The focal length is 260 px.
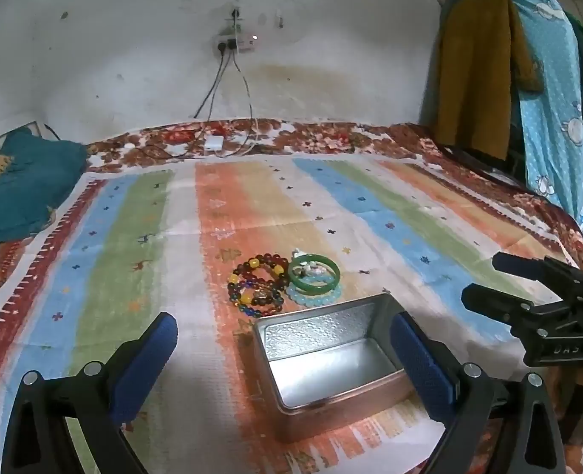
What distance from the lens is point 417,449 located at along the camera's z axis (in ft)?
0.502

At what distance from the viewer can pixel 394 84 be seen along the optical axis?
117.1cm

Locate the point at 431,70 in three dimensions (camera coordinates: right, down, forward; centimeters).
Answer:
(84.1, -99.7, 116.5)

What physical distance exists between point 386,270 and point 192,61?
107.4cm

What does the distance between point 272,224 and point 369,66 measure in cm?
112.4

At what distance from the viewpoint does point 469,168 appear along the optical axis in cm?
103.3

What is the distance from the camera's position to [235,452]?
6.11 inches

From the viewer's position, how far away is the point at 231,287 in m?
0.334

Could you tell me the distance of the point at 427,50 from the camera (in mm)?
1086

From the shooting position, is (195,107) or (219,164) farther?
(195,107)

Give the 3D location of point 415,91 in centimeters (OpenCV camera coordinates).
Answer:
(72.5, -84.2, 122.2)

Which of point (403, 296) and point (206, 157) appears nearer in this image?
point (403, 296)

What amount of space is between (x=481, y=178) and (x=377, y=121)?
62.5cm

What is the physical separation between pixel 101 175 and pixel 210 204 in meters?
0.477

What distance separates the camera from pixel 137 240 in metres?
0.406

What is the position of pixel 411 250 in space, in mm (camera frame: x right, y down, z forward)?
(221, 24, 447)

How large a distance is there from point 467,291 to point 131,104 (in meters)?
1.236

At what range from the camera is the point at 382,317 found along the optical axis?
0.841 feet

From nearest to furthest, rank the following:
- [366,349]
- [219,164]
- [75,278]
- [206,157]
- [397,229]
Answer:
1. [366,349]
2. [75,278]
3. [397,229]
4. [219,164]
5. [206,157]

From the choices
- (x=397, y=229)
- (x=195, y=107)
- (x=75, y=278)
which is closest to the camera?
(x=75, y=278)

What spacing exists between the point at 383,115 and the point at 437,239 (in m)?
1.038

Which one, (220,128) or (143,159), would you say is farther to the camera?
(220,128)

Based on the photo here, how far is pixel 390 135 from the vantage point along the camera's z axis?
3.847 ft
